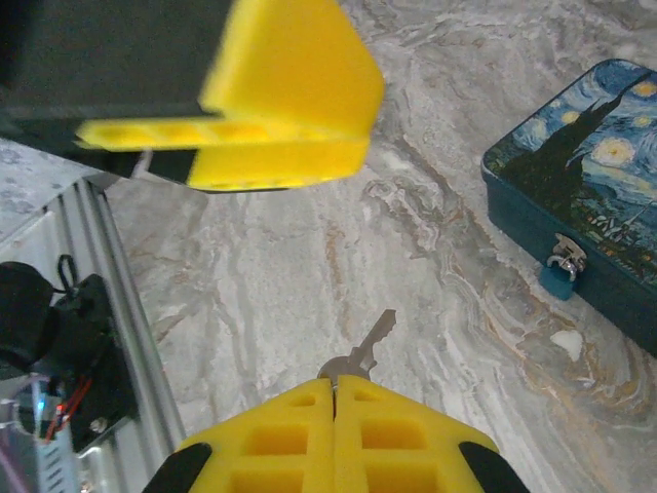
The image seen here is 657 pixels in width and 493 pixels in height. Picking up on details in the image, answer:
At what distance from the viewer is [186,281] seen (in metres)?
0.438

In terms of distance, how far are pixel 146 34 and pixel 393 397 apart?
8.0 cm

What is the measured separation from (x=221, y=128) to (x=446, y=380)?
273 millimetres

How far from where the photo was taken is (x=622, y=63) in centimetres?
28.3

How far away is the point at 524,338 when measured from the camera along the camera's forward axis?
0.955ft

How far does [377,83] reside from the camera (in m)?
0.086

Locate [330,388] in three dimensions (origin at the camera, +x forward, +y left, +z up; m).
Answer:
(0.085, 0.000, -0.030)

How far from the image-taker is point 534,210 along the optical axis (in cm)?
25.9

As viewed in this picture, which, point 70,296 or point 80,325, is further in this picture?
point 70,296

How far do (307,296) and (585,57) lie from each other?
1.170 ft

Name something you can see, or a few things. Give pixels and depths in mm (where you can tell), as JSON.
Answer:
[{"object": "key", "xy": [361, 350]}, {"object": "tabletop", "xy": [258, 267], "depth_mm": 411}, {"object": "tin", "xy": [585, 196], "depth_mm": 247}, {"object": "padlock", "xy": [559, 278], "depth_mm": 276}]

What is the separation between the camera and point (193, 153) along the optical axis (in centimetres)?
13.9

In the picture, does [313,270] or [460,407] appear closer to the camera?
[460,407]

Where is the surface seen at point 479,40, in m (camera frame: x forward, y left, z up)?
(0.450, -0.170, 0.234)

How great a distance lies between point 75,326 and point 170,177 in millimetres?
334

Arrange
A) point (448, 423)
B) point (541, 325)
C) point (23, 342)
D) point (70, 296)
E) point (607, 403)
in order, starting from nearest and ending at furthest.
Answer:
point (448, 423) → point (607, 403) → point (541, 325) → point (23, 342) → point (70, 296)

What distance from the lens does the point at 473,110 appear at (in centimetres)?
40.6

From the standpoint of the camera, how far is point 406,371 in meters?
0.311
